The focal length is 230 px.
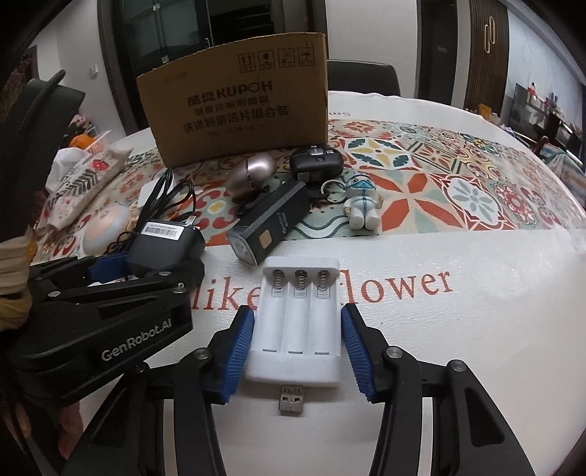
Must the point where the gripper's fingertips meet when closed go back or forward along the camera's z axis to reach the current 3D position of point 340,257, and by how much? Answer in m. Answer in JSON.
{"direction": "forward", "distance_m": 0.023}

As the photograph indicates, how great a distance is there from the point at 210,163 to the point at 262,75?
13.1 centimetres

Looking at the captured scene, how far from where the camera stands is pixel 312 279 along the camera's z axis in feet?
0.431

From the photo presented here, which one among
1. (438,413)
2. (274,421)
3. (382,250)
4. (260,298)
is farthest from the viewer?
(382,250)

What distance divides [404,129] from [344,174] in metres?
0.210

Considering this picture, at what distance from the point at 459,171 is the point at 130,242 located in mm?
368

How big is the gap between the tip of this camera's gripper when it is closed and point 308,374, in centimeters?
4.2

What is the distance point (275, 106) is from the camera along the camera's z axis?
0.710 ft

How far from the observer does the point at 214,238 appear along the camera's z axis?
173 mm

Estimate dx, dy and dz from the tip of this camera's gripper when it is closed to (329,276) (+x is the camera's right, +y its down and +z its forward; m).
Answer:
(0.018, -0.022, 0.001)

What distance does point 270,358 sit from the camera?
3.85 inches

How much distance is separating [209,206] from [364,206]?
140mm

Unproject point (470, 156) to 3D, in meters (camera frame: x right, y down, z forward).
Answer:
(0.279, -0.154, 0.258)

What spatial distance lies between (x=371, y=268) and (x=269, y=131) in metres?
0.202

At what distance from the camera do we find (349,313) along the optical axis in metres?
0.104

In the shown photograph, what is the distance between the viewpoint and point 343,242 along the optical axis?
16.0 cm

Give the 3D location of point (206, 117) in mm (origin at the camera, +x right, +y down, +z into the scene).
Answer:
(-105, -158, 215)

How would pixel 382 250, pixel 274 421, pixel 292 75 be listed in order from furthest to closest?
pixel 292 75
pixel 382 250
pixel 274 421

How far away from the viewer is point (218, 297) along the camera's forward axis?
0.138 metres

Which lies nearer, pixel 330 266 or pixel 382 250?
pixel 330 266

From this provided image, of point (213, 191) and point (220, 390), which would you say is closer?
point (220, 390)

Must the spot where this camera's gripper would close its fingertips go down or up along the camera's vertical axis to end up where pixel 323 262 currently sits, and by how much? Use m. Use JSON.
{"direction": "up", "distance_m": 0.031}

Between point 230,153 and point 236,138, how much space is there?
2.2cm

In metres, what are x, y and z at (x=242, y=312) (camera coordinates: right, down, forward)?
(-0.027, 0.030, 0.108)

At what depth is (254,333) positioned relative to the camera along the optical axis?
0.358 feet

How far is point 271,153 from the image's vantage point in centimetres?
26.1

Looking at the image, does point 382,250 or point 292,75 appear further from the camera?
point 292,75
